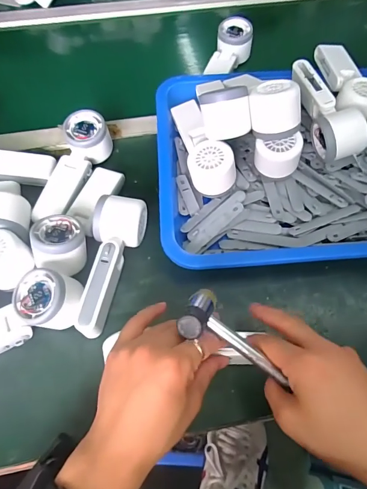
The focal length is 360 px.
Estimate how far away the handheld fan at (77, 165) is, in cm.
48.2
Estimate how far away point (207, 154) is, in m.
0.46
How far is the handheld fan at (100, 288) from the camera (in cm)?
40.9
